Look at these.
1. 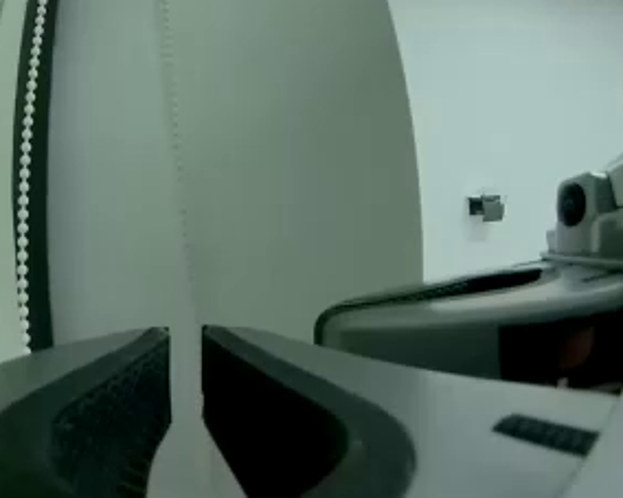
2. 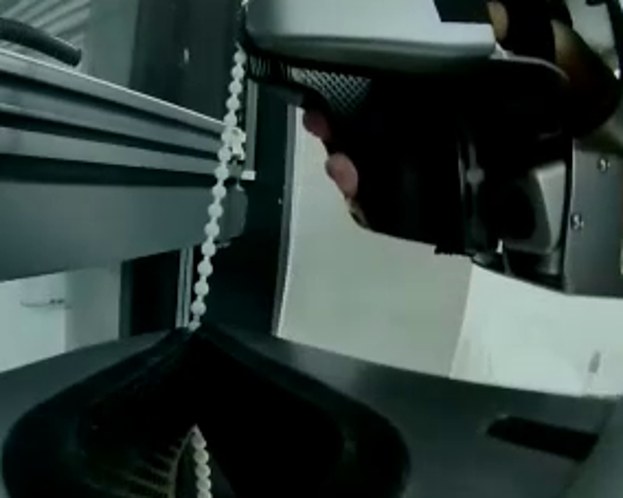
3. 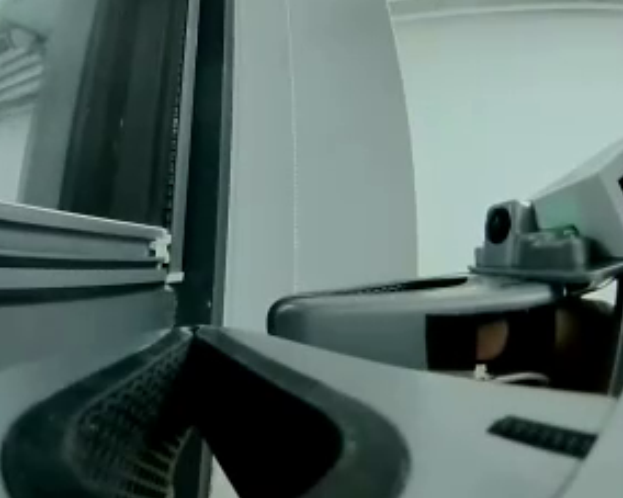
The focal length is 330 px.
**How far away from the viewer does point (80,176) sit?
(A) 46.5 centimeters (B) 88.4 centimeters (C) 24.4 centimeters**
(C)

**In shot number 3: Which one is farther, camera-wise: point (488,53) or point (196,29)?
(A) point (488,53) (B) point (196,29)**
(A)

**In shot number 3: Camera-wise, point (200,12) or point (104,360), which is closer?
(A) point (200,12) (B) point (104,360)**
(B)

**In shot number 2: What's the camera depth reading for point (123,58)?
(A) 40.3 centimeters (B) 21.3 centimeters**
(B)

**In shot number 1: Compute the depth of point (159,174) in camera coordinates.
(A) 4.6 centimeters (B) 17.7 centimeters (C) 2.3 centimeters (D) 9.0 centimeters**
(B)

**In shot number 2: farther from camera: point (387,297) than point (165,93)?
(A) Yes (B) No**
(A)

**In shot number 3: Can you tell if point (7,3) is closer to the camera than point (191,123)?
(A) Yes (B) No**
(A)

